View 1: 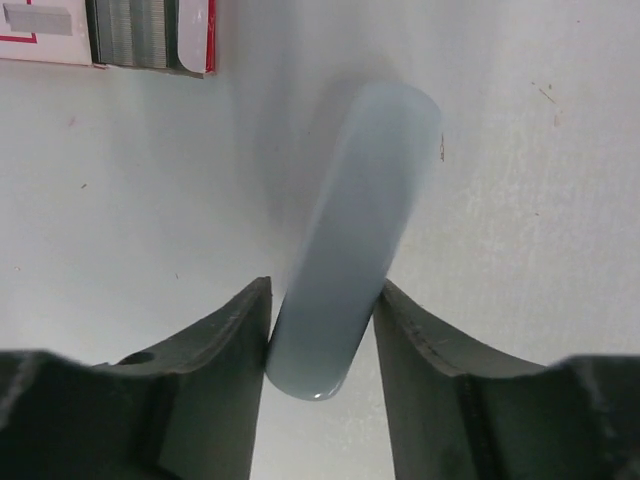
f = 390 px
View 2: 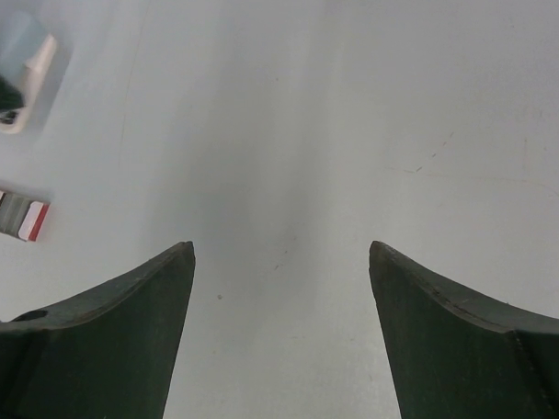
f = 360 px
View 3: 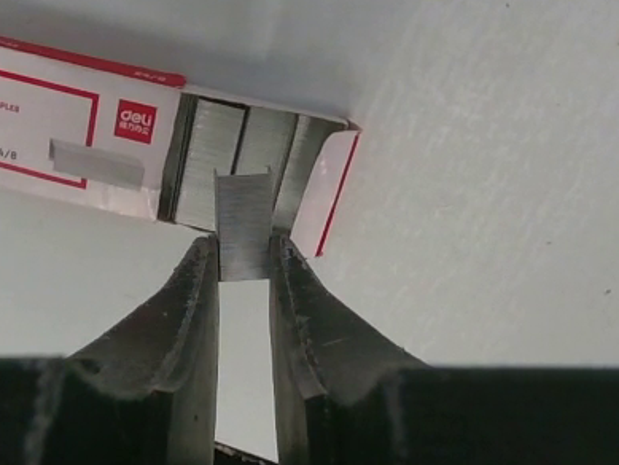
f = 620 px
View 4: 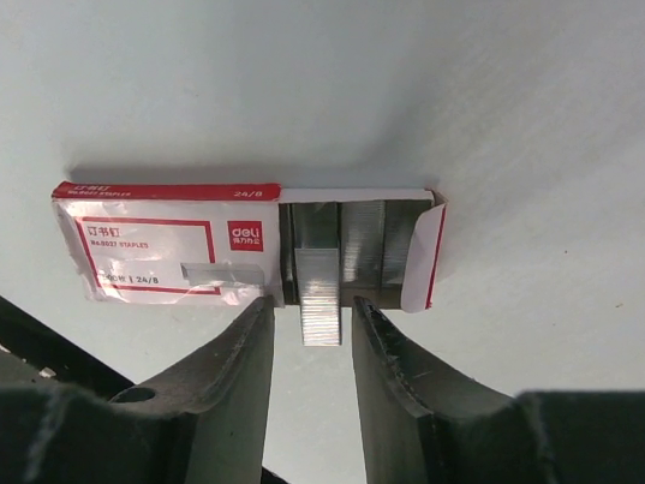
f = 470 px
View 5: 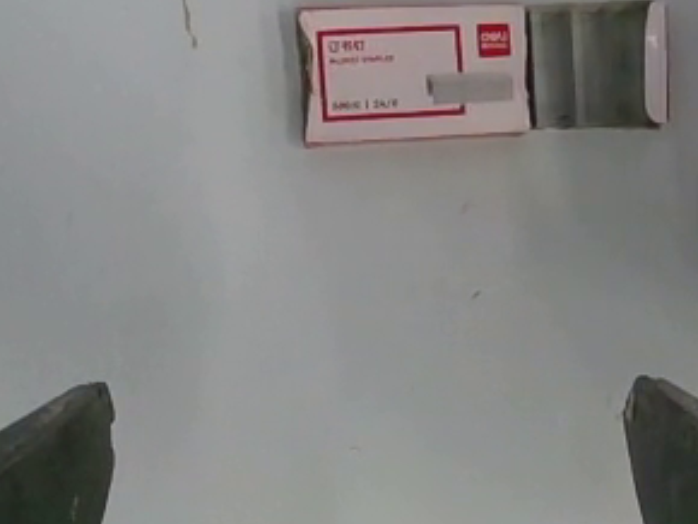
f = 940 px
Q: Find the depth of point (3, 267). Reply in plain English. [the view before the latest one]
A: From where the picture was taken, point (3, 267) is about 16.8 cm away.
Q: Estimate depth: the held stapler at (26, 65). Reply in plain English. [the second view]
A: The camera sees the held stapler at (26, 65) at a depth of 32.4 cm.
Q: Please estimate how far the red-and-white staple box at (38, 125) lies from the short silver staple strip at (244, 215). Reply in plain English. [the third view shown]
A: The red-and-white staple box at (38, 125) and the short silver staple strip at (244, 215) are 6.4 cm apart.
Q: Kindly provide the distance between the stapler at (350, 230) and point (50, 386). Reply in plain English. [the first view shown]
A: The straight-line distance between the stapler at (350, 230) and point (50, 386) is 9.8 cm.
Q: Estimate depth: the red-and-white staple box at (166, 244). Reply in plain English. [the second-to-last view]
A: Along the camera's viewing axis, the red-and-white staple box at (166, 244) is 14.4 cm out.
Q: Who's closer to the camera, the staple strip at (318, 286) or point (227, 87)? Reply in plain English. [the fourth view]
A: Of the staple strip at (318, 286) and point (227, 87), nearest the camera position is point (227, 87).
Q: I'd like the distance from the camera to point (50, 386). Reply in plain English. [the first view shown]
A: The camera is separated from point (50, 386) by 3.6 cm.
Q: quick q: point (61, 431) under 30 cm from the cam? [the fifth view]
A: Yes
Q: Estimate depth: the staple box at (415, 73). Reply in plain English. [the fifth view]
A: The picture puts the staple box at (415, 73) at a depth of 27.9 cm.
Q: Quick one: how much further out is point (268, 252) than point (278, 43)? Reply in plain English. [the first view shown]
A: The offset in depth of point (268, 252) relative to point (278, 43) is 2.6 cm.
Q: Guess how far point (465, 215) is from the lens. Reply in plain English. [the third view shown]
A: From the look of it, point (465, 215) is 18.0 cm from the camera.
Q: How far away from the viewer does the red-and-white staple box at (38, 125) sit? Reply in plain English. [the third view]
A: The distance between the lens and the red-and-white staple box at (38, 125) is 16.1 cm.
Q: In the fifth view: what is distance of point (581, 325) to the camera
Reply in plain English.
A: The picture puts point (581, 325) at a depth of 29.6 cm.
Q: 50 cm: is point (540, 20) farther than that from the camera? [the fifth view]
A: No
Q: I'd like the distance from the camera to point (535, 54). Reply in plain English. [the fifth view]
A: The camera depth at point (535, 54) is 28.4 cm.
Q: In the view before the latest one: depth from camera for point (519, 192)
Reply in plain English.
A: Point (519, 192) lies at roughly 13.7 cm from the camera.
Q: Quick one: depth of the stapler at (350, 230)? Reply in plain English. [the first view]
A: The camera depth at the stapler at (350, 230) is 12.6 cm.
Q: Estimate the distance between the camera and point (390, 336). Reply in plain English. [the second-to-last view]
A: Along the camera's viewing axis, point (390, 336) is 10.5 cm out.
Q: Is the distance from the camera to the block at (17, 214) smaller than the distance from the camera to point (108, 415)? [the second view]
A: No
